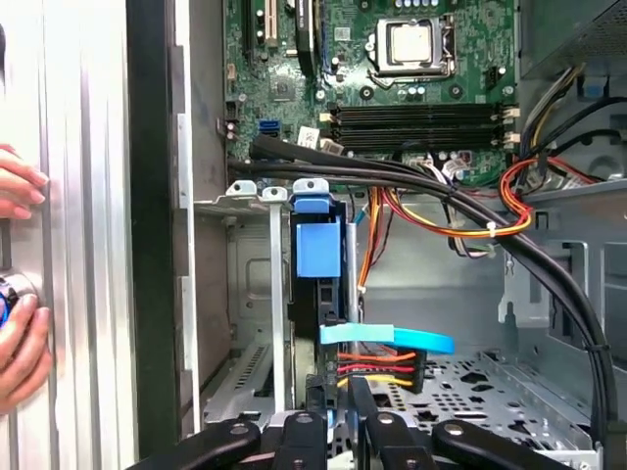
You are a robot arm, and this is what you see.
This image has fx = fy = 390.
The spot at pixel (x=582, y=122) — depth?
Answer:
32.8 centimeters
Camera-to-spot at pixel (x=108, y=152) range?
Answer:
35.0 centimeters
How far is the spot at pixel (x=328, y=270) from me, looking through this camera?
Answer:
18.8 centimeters
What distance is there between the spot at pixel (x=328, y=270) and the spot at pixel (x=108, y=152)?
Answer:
27.0 centimeters
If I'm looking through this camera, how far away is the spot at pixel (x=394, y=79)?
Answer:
32.4 centimeters
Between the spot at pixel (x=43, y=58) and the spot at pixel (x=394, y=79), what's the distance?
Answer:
31.6 centimeters
